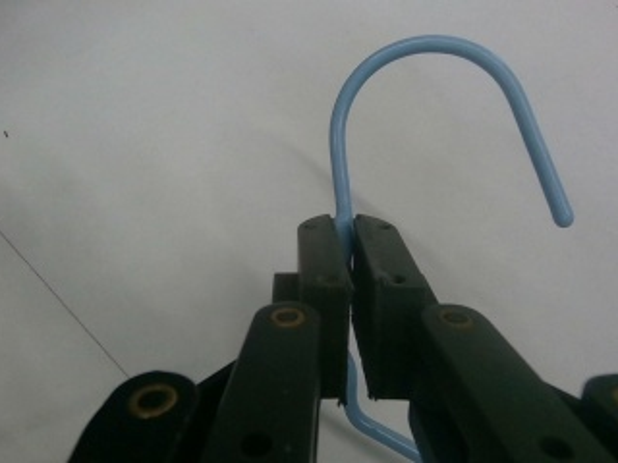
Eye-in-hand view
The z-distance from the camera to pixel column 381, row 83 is 19.1 cm.
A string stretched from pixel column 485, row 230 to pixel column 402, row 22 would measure 10.9 cm.
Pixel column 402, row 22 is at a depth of 20.2 cm.
